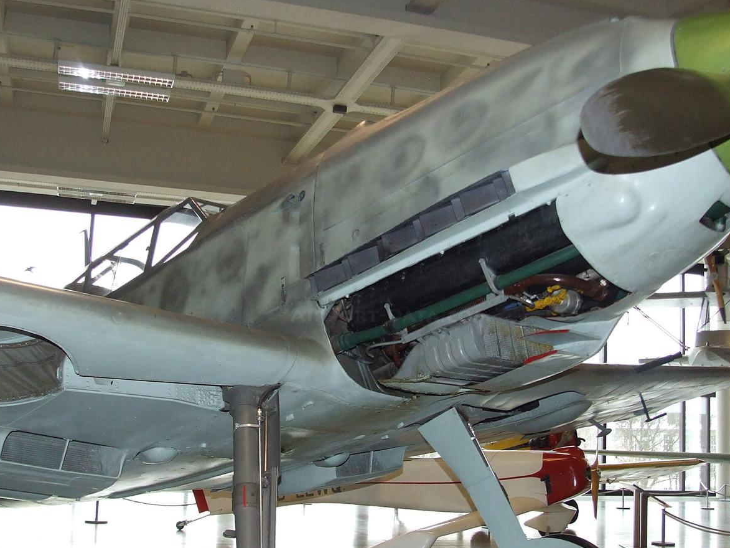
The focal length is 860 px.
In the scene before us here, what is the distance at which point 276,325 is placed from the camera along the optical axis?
3711 millimetres

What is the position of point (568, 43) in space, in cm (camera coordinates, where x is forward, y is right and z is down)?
(301, 71, -80)

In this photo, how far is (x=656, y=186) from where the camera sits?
2.74 meters

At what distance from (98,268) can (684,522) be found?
20.8 ft

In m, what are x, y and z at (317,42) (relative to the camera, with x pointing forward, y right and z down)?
(13.78, -0.74, -3.64)

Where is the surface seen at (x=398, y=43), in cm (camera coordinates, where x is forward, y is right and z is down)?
(1257, 49, -330)

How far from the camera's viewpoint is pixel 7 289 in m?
3.04

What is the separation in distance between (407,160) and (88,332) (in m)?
1.33

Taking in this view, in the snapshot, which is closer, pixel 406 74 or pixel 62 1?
pixel 62 1

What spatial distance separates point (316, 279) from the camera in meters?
3.54

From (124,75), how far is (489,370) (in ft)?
36.5

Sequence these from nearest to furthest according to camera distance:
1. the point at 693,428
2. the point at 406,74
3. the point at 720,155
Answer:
the point at 720,155, the point at 406,74, the point at 693,428

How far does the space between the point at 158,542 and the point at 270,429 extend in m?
7.60

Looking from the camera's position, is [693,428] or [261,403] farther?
[693,428]

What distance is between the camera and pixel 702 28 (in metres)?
2.73

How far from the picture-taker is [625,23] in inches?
114

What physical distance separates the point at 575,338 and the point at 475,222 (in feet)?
2.55

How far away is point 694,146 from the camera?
238 centimetres

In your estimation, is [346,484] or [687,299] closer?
[346,484]

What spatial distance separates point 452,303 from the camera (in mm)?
3117

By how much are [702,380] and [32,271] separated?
5331 millimetres

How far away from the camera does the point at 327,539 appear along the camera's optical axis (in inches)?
458

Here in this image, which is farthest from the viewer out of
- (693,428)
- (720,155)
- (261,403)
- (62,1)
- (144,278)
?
(693,428)
